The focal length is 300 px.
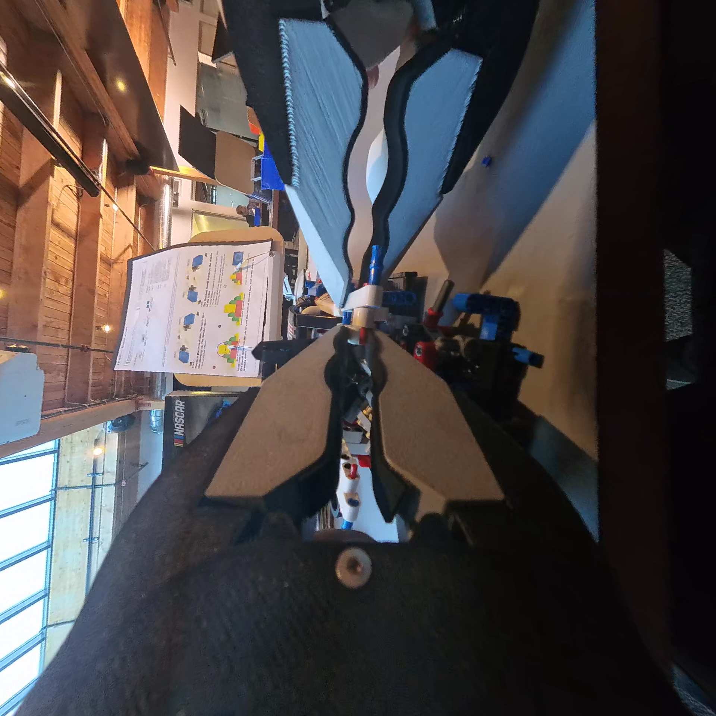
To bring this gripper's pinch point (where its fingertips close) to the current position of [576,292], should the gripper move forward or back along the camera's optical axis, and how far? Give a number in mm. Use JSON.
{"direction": "back", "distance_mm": 56}

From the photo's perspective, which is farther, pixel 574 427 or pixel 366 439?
pixel 366 439

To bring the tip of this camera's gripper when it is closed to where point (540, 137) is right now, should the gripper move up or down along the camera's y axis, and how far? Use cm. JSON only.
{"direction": "up", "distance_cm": 6.7}

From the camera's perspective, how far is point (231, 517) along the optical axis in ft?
0.199

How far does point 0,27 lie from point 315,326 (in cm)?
612.2

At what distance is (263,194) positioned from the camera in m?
2.028

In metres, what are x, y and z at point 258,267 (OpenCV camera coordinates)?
(-0.206, -0.189, 0.624)

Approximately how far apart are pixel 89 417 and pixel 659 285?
5779mm

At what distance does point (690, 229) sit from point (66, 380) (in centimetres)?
645.0

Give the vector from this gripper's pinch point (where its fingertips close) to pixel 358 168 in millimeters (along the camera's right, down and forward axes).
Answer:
(1, -159, 123)

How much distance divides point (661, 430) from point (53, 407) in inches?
245.94

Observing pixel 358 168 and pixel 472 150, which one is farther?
pixel 358 168

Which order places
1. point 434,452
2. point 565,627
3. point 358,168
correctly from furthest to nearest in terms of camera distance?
point 358,168 > point 434,452 > point 565,627

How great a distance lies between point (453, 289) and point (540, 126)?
70mm

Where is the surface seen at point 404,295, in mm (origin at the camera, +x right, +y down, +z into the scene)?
(27, -36, 174)

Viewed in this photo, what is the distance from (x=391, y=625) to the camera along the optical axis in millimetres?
44

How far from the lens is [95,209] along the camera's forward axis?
15.983 ft

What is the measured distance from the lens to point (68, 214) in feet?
14.822

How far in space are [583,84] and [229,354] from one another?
62.1 centimetres

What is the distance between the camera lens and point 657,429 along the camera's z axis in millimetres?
85

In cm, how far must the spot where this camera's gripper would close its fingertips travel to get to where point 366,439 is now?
8.1

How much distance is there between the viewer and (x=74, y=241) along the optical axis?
4.713m

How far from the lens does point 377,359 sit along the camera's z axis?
0.353 feet

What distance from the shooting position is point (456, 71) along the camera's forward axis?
3.79 inches

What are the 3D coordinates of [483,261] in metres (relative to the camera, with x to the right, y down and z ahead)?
(0.057, -0.044, 0.136)

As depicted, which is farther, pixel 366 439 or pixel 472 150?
pixel 366 439

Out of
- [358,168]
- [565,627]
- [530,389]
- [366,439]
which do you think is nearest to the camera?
[565,627]
